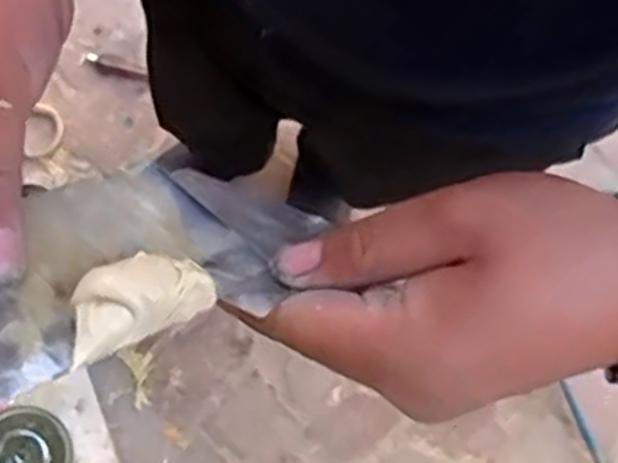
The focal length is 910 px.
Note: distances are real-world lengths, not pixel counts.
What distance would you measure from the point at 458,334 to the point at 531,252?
1.37 inches

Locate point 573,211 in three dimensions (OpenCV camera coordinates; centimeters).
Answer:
(8.5, -0.7, 30.2)

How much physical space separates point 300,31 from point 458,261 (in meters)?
0.238

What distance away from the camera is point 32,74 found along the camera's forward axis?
29.8cm

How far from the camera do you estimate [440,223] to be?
30.6 centimetres

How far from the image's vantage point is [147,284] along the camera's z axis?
0.289 metres

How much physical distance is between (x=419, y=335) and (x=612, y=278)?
2.64 inches

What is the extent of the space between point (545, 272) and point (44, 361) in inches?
6.27

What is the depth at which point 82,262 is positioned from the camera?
31.2 cm

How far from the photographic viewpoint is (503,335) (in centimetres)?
30.0

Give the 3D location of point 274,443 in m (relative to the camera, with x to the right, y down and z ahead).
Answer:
(-0.054, 0.324, 1.414)

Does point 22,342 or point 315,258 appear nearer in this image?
point 22,342

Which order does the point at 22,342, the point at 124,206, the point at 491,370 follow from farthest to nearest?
the point at 124,206 → the point at 491,370 → the point at 22,342

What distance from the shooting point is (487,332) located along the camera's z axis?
0.297m

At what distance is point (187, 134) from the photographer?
97.6 cm

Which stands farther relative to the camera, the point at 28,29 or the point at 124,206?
the point at 124,206

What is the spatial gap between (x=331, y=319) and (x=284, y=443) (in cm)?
115.2

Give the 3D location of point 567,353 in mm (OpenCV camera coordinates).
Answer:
(87, 41, 319)

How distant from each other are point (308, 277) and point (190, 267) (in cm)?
4.5

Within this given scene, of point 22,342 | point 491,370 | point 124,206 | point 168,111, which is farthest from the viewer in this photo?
point 168,111

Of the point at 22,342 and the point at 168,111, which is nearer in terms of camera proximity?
the point at 22,342

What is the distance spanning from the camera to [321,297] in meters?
0.309

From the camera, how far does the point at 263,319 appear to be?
31.0 centimetres
